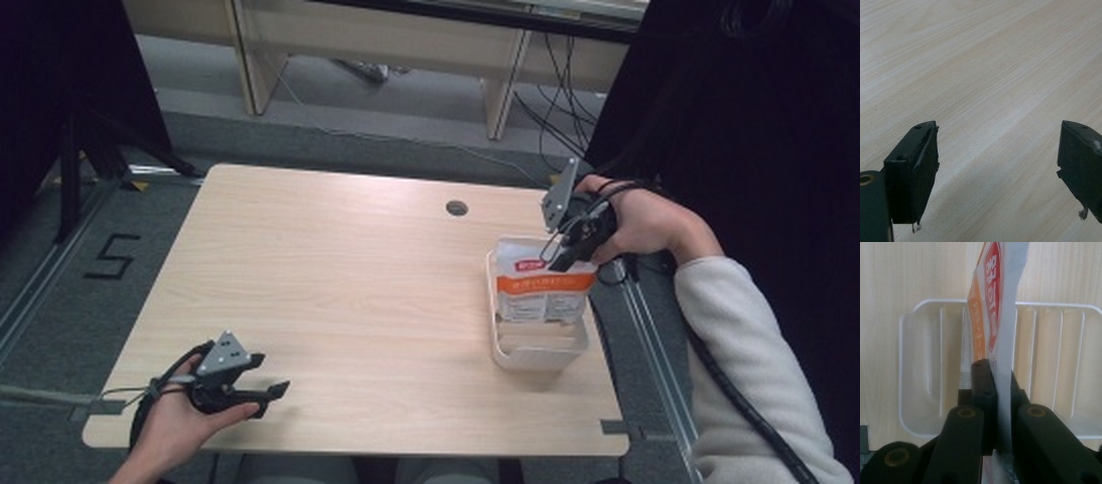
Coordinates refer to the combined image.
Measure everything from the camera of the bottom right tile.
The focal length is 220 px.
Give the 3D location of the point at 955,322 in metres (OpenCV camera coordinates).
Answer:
(-0.035, -0.055, 0.294)

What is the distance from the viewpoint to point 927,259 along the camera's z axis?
278mm

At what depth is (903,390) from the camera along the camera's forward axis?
0.222 metres

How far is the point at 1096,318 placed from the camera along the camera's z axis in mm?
269

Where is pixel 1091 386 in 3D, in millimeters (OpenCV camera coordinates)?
(149, 32, 304)

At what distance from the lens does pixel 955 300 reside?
239 millimetres

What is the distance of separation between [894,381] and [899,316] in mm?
92

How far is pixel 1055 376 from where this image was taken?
1.037ft

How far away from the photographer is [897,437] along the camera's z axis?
0.320 metres

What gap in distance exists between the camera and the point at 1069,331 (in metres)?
0.308

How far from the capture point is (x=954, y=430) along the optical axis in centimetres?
6.5

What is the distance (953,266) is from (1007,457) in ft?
0.864

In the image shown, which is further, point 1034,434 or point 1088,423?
point 1088,423

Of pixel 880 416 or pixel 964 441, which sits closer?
pixel 964 441

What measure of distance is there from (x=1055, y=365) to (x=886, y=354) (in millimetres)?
238

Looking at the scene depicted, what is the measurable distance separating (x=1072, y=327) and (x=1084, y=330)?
1.6 cm
